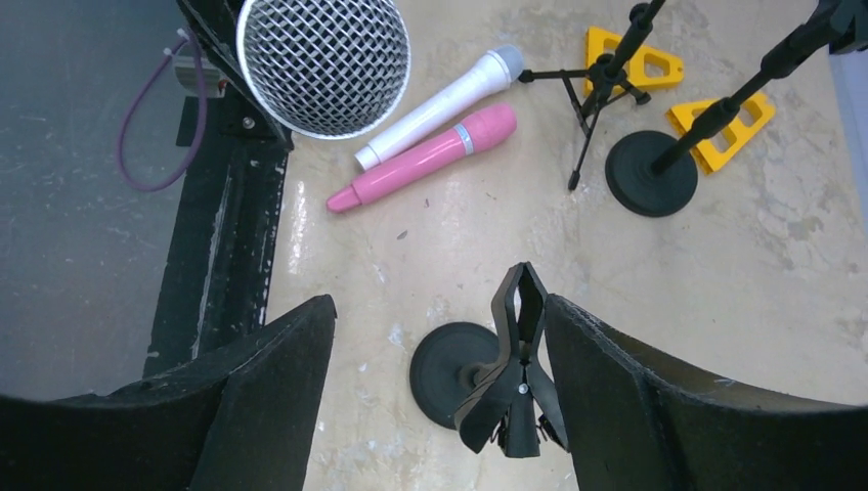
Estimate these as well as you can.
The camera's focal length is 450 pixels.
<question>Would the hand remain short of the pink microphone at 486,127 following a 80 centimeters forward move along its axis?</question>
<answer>no</answer>
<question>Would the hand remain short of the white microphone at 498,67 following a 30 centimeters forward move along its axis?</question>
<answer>yes</answer>
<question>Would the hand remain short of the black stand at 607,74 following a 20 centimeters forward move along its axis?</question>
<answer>yes</answer>
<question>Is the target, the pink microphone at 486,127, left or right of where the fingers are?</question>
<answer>right</answer>
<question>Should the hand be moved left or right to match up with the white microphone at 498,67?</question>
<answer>right</answer>
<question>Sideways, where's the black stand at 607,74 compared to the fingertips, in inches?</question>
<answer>7 inches to the right</answer>
